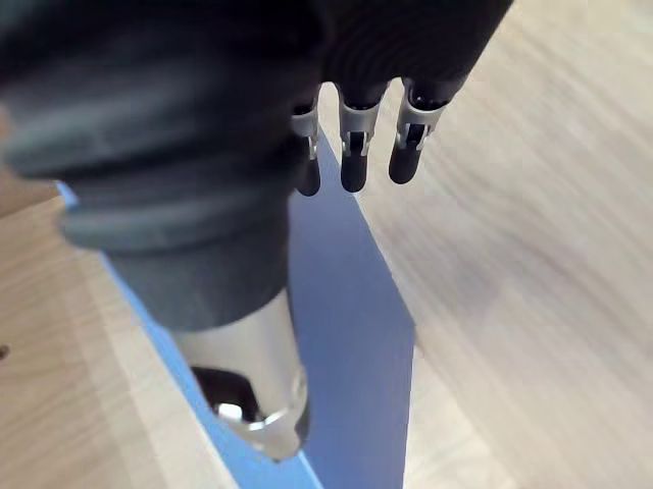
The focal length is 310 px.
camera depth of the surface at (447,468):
31.5 cm
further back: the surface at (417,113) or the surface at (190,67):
the surface at (417,113)
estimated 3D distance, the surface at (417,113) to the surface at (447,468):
35.0 cm
